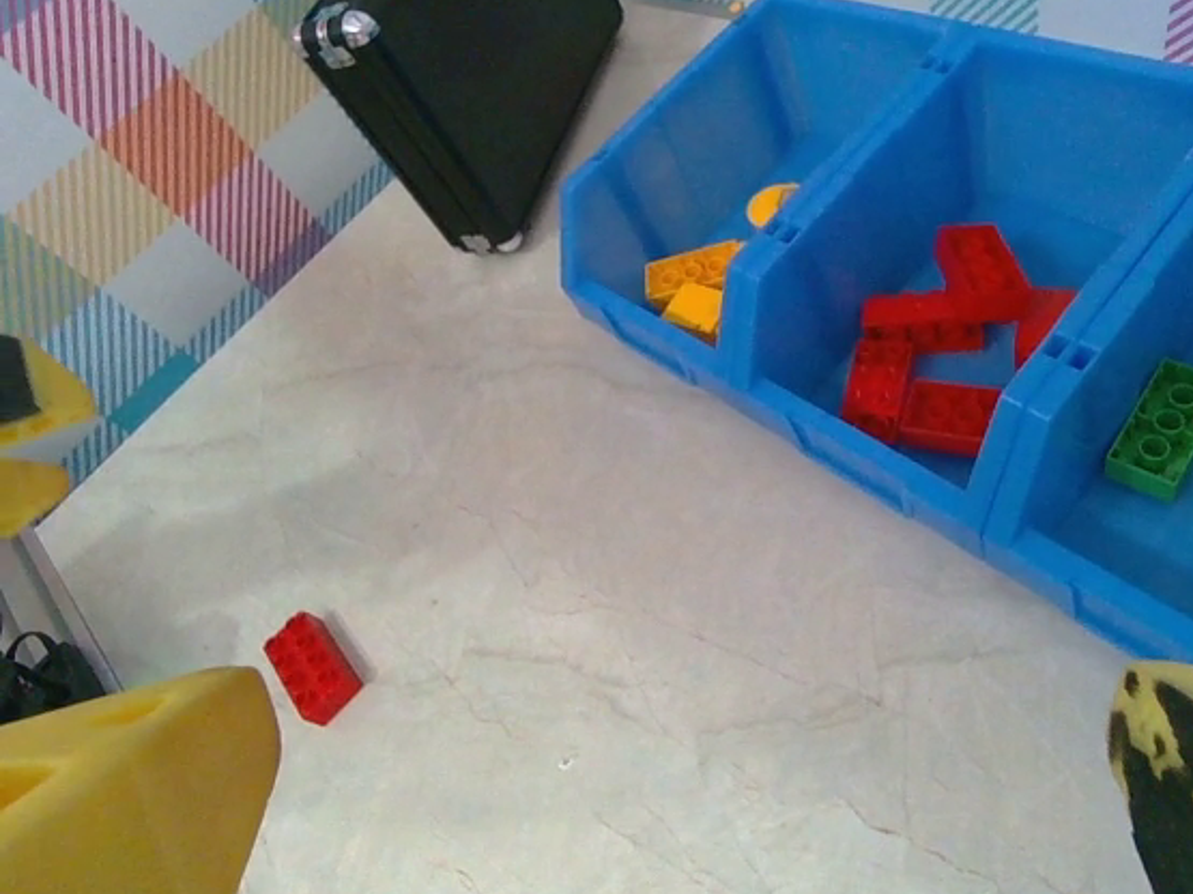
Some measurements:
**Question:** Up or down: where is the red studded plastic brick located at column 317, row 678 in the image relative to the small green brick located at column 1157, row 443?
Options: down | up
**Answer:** down

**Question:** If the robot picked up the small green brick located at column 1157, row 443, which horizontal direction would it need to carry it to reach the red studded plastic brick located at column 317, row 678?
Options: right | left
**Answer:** left

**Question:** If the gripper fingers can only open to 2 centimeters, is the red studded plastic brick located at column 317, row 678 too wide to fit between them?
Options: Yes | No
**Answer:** Yes

